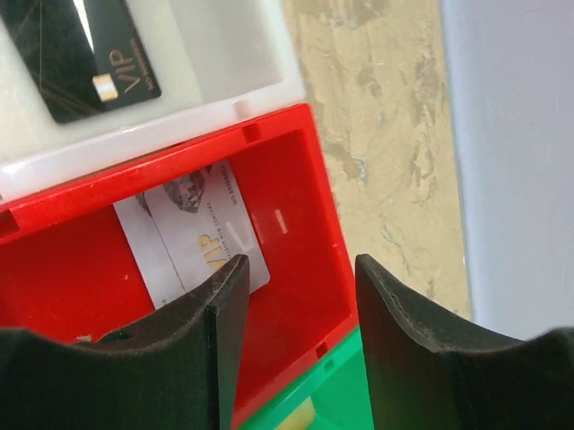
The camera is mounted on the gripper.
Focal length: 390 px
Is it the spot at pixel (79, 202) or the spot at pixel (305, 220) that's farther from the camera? spot at pixel (305, 220)
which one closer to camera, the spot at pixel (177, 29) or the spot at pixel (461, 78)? spot at pixel (177, 29)
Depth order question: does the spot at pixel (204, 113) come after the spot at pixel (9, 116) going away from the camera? no
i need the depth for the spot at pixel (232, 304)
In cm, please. 11.1
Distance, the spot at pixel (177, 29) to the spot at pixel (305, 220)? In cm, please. 12.4
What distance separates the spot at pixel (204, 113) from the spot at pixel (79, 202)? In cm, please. 5.4
